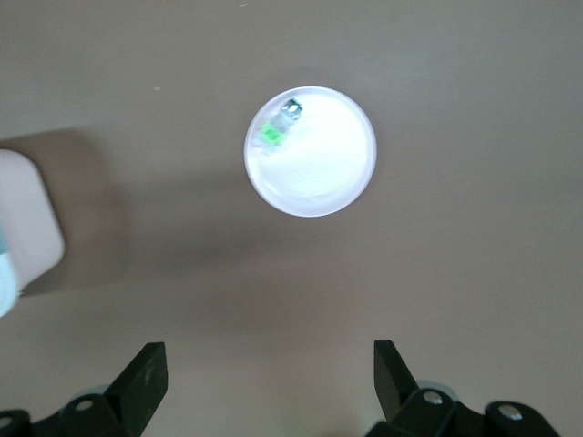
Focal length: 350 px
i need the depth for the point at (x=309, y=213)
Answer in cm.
53.1
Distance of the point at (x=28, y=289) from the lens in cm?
60.8
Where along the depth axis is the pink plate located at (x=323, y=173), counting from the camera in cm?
52.2
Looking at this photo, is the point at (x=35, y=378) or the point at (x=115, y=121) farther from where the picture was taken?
point at (x=35, y=378)
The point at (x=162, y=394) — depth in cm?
14.5
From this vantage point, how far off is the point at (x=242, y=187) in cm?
53.8
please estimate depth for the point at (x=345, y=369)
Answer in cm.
61.4
